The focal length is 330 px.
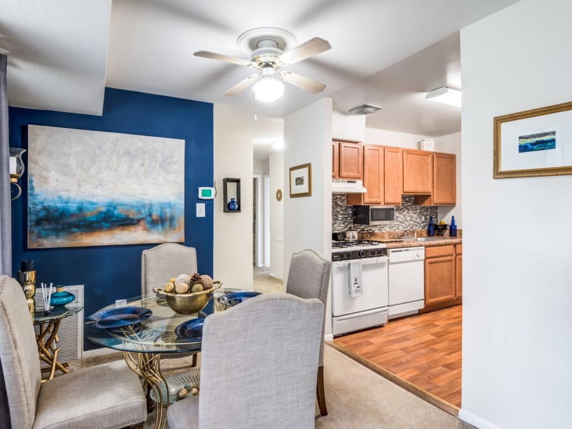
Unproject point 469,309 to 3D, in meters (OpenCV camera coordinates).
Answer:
(1.17, 0.60, 2.15)

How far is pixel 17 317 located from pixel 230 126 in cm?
319

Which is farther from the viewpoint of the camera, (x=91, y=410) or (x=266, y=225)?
(x=266, y=225)

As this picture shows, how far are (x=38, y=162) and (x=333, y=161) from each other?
9.78 ft

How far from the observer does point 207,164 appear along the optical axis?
3.62 meters

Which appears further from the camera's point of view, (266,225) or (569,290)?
(266,225)

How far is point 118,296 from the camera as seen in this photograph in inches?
123

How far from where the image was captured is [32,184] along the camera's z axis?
2.78 m

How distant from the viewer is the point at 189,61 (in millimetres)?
2569

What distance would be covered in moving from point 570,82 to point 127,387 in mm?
2657

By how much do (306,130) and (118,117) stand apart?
193 cm

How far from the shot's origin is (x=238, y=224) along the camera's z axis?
422 cm

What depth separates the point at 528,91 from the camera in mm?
1856

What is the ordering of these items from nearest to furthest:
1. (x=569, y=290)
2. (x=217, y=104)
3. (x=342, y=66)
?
(x=569, y=290) < (x=342, y=66) < (x=217, y=104)

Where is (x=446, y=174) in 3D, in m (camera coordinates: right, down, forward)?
(2.54, -0.63, 5.32)

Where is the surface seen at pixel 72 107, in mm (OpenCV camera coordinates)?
(-1849, -929, 2821)

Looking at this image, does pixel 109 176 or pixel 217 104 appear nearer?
pixel 109 176

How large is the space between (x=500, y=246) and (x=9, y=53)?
3.07 m

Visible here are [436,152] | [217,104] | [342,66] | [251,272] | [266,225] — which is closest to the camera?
[342,66]

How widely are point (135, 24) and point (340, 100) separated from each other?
2.16m

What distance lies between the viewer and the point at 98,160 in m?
3.03

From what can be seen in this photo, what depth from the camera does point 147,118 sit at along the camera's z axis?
129 inches

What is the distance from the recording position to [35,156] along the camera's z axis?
9.15 ft
